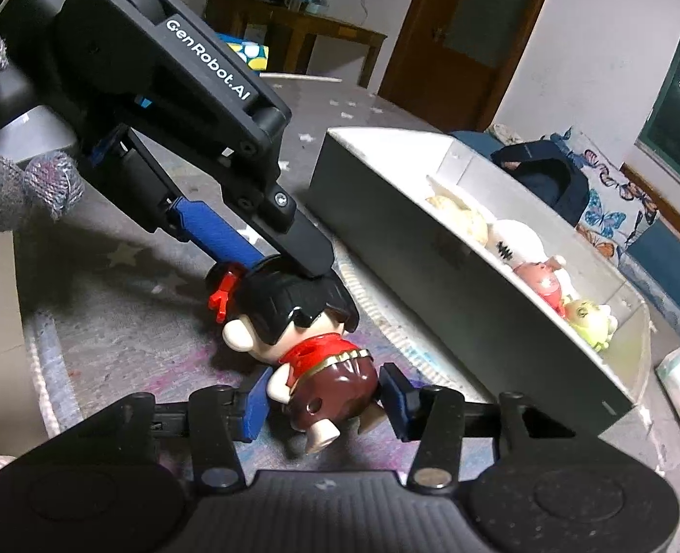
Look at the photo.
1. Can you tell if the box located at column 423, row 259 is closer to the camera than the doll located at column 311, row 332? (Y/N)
N
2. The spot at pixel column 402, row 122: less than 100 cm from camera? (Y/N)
Y
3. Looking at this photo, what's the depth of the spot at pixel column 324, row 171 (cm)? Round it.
Looks like 27 cm.
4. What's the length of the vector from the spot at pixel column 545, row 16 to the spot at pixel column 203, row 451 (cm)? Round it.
Around 231 cm, point to point.
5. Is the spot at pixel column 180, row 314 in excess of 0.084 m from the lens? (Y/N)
Y
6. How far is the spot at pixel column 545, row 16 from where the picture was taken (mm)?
Its depth is about 1379 mm.
